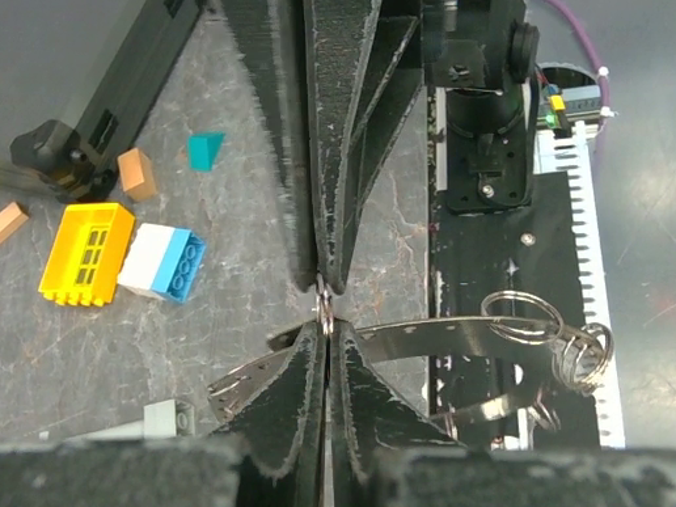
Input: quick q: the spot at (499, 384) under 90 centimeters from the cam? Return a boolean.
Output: true
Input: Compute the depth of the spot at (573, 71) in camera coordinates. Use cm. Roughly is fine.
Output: Its depth is about 51 centimeters.
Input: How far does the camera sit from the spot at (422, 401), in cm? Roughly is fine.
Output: Maybe 43 centimeters.
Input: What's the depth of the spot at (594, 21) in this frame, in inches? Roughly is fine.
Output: It's roughly 21 inches from the lens.
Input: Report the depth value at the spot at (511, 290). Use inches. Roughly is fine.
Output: Somewhere near 18 inches.
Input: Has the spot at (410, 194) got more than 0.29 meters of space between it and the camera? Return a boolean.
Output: true
